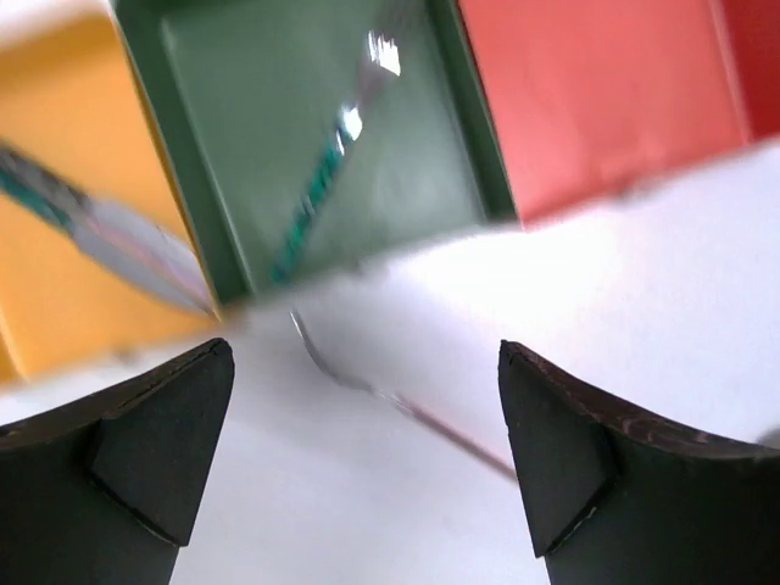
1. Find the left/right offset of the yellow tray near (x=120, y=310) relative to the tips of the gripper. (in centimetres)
left by 18.3 cm
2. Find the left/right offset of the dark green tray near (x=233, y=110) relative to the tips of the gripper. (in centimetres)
left by 9.6 cm
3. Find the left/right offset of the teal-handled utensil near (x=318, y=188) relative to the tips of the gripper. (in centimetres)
left by 3.9 cm
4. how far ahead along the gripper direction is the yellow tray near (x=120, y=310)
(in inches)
roughly 5.0 in
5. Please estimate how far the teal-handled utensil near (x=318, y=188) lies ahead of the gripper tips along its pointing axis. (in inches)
roughly 7.3 in
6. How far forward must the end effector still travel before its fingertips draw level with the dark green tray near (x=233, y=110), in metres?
roughly 0.220 m
